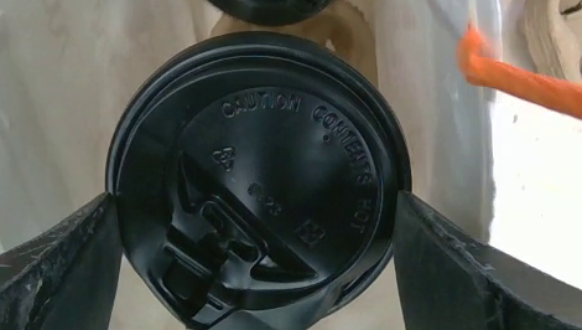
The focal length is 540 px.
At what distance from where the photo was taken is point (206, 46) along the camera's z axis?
138 mm

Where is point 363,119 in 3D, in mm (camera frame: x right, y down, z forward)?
(19, -12, 141)

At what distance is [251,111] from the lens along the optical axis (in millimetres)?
139

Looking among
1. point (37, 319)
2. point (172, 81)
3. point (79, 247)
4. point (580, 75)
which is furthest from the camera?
point (580, 75)

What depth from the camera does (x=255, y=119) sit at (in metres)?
0.140

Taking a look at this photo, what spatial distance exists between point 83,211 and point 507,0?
41.0 cm

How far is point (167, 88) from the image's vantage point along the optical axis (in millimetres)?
138

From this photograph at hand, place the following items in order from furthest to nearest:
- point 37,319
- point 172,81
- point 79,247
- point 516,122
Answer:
point 516,122, point 172,81, point 79,247, point 37,319

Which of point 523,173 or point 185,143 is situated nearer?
point 185,143

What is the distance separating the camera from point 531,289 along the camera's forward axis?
8.6 cm

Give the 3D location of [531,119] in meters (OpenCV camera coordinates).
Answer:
(0.197, -0.038, 0.442)

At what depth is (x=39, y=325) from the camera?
0.089 meters

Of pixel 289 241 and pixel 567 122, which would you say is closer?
pixel 289 241

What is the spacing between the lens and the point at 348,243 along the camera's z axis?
0.483 ft

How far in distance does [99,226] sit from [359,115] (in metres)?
0.070

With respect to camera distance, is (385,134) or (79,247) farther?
(385,134)

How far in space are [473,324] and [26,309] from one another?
73mm

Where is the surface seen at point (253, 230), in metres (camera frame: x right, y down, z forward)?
(-0.010, 0.017, 0.146)

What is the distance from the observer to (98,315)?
12.0cm

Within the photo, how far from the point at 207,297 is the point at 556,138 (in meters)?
0.388

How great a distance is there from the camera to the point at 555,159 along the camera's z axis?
44.7 centimetres

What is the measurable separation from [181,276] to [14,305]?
0.069 m

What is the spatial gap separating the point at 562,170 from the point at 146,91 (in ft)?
1.336
